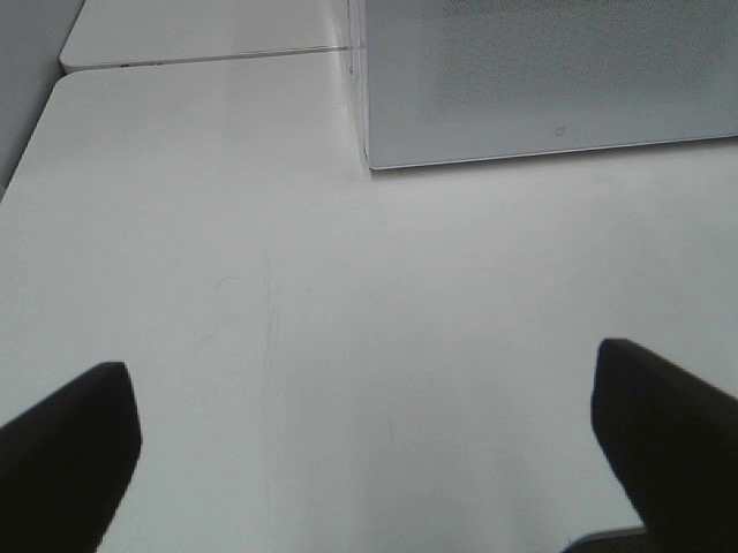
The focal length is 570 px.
Along the viewing direction, how far away is the point at (x=319, y=209)?
A) 32 inches B) 8 inches C) 20 inches D) 13 inches
Answer: C) 20 inches
Pick the nearer of the point at (x=356, y=270) and the point at (x=554, y=377).
A) the point at (x=356, y=270) B) the point at (x=554, y=377)
Answer: B) the point at (x=554, y=377)
Using depth, how far is the point at (x=356, y=270) from the point at (x=293, y=464)?
A) 6 inches B) 9 inches C) 13 inches
Answer: A) 6 inches
how about the point at (x=293, y=464), is it farther than 8 inches from the camera
A) No B) Yes
Answer: B) Yes
